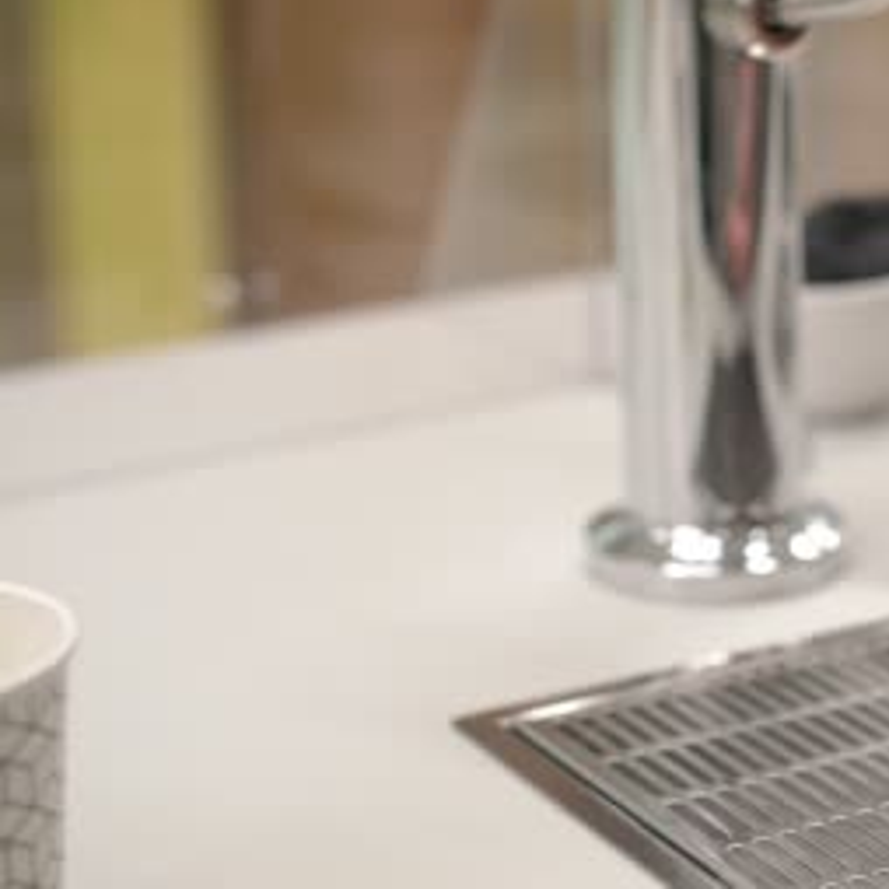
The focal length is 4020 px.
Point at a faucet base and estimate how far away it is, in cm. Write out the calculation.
Position in the image: (719, 554)
Endpoints: (593, 558), (845, 551)
Size in the image = √((845 − 593)² + (558 − 551)²) = 252 px
Actual size ≈ 7.4 cm
Depth = focal length × actual size / size in the image = 4020 × 7.4 / 252 = 118.0 cm
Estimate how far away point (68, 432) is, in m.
1.283
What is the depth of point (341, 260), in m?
1.428
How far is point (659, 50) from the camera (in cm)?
115.3
